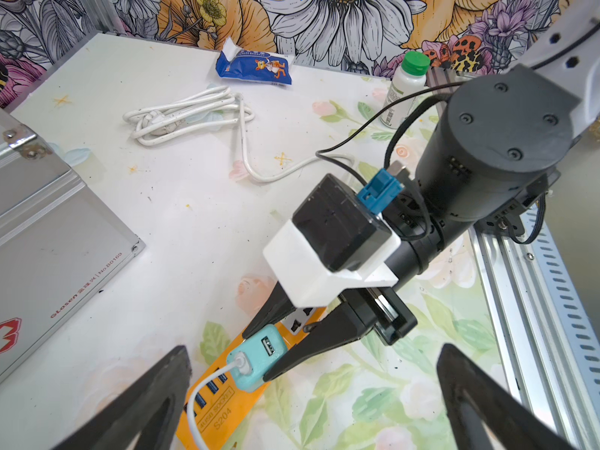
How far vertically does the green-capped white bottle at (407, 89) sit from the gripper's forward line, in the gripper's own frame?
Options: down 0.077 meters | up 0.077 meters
up 0.077 meters
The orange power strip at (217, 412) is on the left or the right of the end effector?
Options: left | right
left
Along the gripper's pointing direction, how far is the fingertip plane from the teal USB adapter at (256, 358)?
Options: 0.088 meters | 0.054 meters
0.054 meters
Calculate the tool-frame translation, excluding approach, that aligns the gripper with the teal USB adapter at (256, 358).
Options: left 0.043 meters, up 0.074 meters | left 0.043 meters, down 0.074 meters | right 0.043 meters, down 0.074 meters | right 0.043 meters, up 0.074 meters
left 0.043 meters, down 0.074 meters
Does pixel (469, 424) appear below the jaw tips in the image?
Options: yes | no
yes
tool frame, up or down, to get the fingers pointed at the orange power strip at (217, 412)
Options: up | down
down
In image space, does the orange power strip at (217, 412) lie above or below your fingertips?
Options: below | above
below
